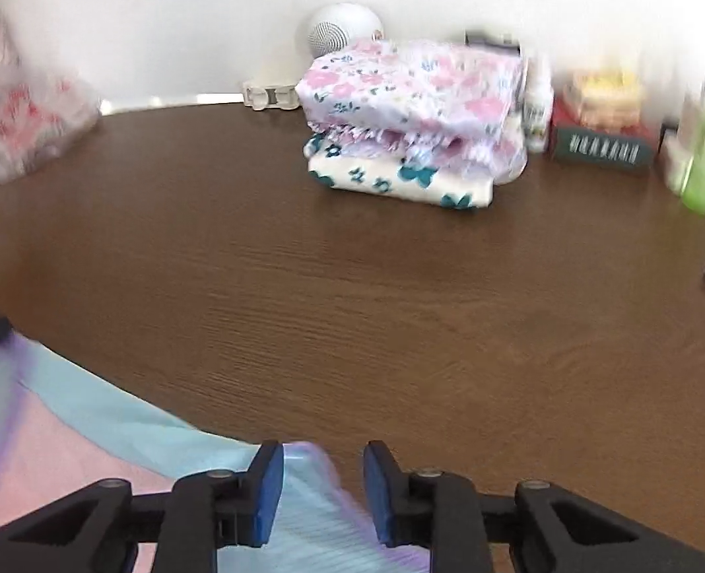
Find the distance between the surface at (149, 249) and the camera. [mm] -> 365 millimeters
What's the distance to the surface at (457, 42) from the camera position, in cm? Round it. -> 50 centimeters
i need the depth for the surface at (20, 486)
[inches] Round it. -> 8 inches
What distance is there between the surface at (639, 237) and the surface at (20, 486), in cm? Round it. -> 44 centimeters
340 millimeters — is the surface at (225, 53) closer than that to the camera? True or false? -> False
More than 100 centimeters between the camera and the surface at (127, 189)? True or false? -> False
